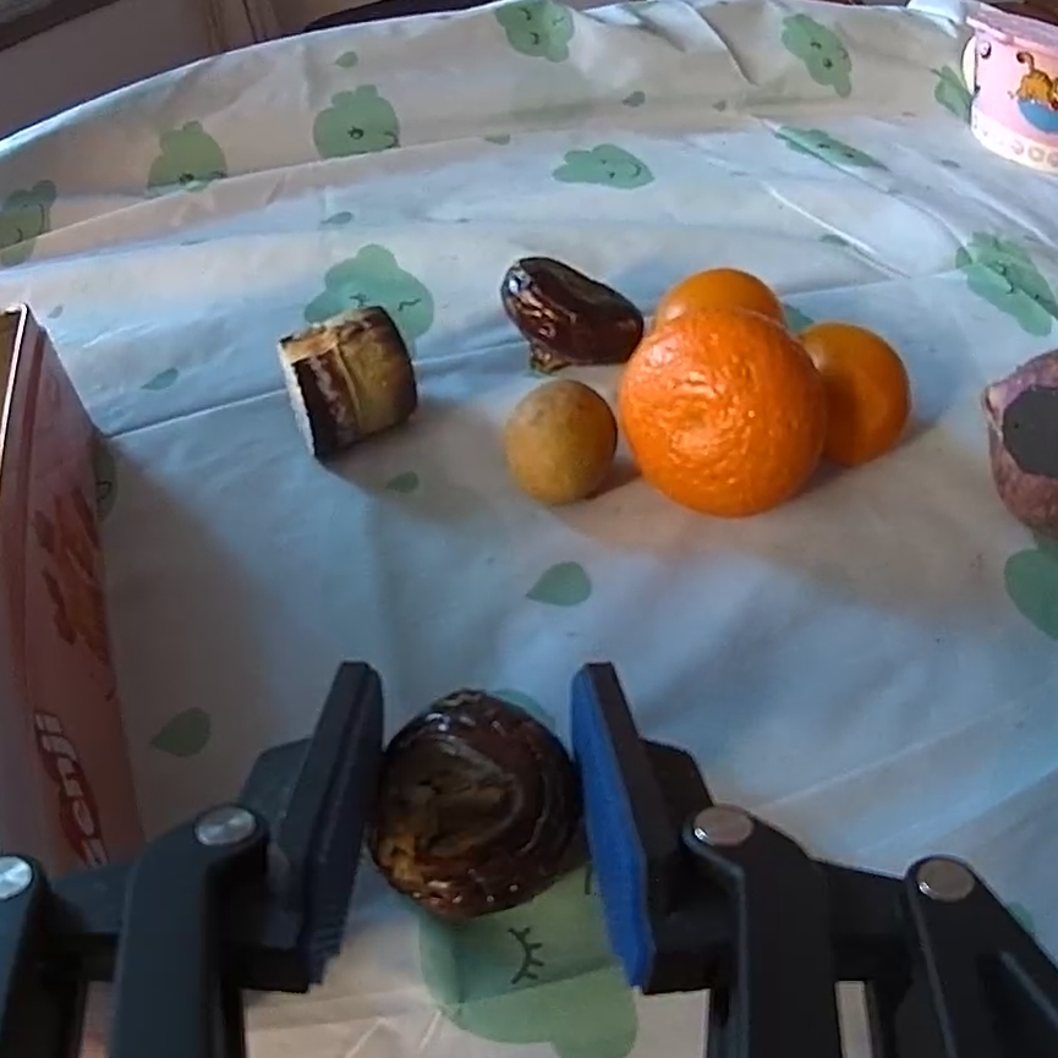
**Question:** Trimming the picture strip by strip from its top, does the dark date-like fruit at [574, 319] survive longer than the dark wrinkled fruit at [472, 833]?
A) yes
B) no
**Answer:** B

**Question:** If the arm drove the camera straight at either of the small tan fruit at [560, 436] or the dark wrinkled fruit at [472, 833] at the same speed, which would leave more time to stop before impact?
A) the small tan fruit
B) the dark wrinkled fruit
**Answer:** A

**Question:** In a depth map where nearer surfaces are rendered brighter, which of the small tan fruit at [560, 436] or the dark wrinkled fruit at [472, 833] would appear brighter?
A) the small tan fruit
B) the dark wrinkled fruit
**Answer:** B

